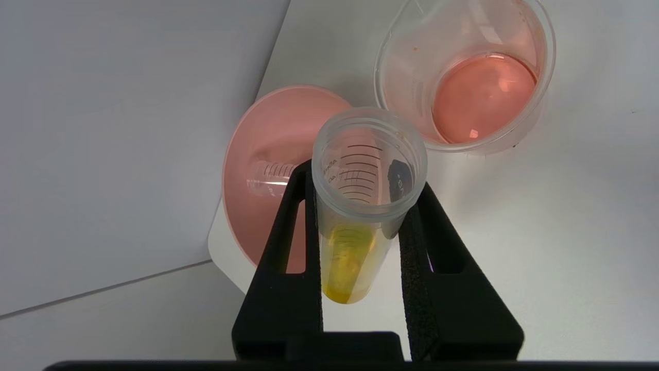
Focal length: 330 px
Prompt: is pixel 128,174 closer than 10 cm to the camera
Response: No

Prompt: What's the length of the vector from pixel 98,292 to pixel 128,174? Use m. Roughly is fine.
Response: About 0.13 m, straight-line.

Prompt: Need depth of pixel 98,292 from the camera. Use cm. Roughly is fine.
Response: 32 cm from the camera.

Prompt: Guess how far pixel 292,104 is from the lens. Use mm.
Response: It's about 262 mm away.

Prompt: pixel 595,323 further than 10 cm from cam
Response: Yes

